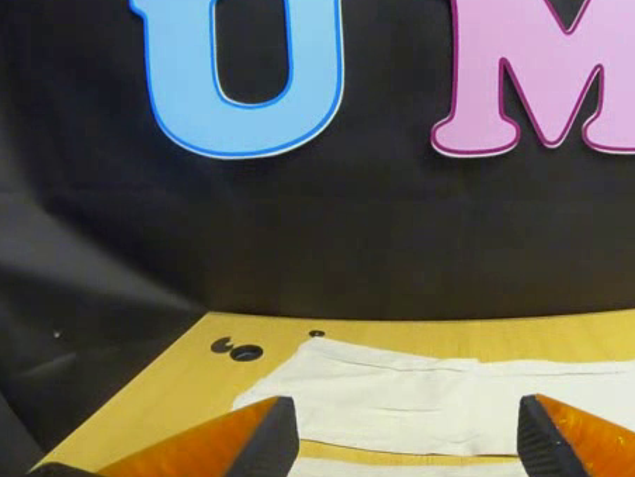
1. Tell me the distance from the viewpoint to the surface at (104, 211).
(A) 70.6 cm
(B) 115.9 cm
(A) 70.6 cm
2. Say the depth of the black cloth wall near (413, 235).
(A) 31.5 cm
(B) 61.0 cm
(B) 61.0 cm
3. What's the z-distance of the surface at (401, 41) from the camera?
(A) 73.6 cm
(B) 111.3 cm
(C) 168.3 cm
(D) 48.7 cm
(D) 48.7 cm
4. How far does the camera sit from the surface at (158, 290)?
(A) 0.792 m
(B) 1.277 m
(A) 0.792 m
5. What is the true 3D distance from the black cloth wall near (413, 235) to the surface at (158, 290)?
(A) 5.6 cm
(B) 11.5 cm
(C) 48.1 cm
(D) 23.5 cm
(C) 48.1 cm
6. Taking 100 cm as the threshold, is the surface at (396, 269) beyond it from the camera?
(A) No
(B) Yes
(A) No
